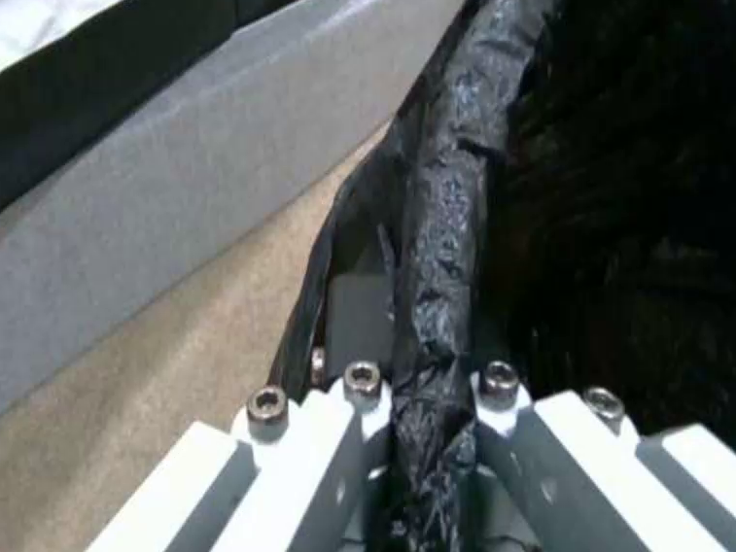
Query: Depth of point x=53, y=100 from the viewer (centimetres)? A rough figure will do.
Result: 31
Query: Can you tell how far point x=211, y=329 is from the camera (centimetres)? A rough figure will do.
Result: 51
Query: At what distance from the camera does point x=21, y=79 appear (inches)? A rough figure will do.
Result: 11
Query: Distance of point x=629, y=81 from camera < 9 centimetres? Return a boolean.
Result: False
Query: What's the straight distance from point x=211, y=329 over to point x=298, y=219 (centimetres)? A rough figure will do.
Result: 16
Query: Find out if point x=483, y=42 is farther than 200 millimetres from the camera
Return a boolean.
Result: False
